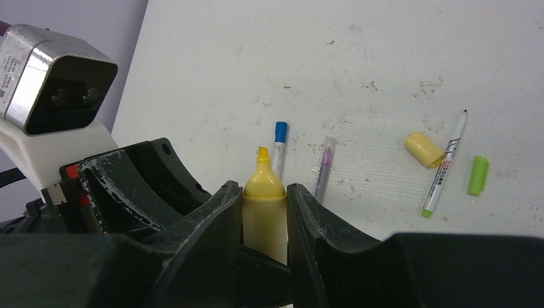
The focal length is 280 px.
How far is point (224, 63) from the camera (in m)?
0.50
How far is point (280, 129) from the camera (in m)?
0.41
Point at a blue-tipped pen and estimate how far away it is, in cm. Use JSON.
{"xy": [280, 145], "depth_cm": 40.4}
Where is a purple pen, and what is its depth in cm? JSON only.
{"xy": [324, 164], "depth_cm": 37.3}
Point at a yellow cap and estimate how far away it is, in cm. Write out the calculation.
Position in the image: (423, 149)
Opposite edges: (416, 158), (432, 141)
Apparent span = √((432 − 416)² + (158 − 141)²) = 23 px
Physical span ≈ 2.5 cm
Depth = focal length × physical span ÷ apparent span = 280 × 2.5 ÷ 23 = 30.4 cm
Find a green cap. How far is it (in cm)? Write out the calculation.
Position in the image: (477, 174)
Opposite edges: (474, 195), (483, 156)
Apparent span = √((483 − 474)² + (195 − 156)²) = 40 px
Physical span ≈ 4.4 cm
Depth = focal length × physical span ÷ apparent span = 280 × 4.4 ÷ 40 = 30.8 cm
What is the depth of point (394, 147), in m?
0.35
